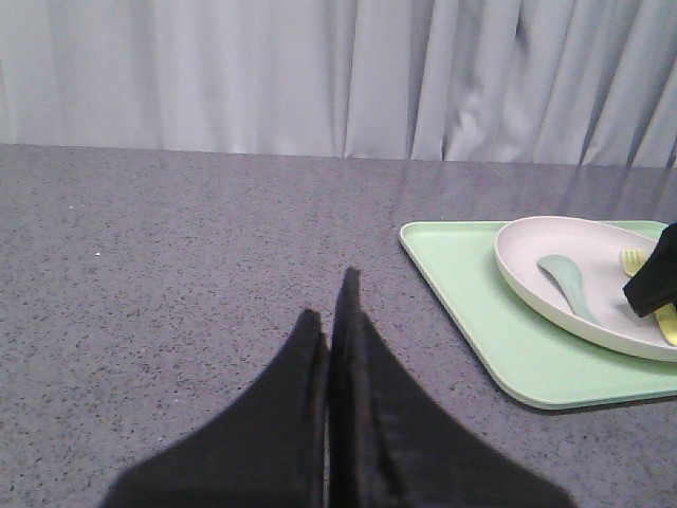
Depth to the surface at [90, 275], please. Reply in plain English.
=> It's 44.6 centimeters away.
For the surface at [20, 310] and the surface at [158, 257], which is farther from the camera? Reply in plain English.
=> The surface at [158, 257] is further away.
More than 20 centimeters between the camera and the surface at [518, 323]?
=> yes
Let me know the depth of the surface at [436, 88]. Reply in plain English.
=> Somewhere near 76.7 centimeters.
What's the distance from my viewpoint to the surface at [451, 447]? Reply in plain English.
=> 6.8 centimeters.
Looking at this photo, what's the depth of the surface at [184, 214]? Reply in plain English.
=> About 56.5 centimeters from the camera.
What's the spatial distance between the surface at [436, 88] and the surface at [20, 310]? Reply in plain English.
=> Looks like 59.9 centimeters.
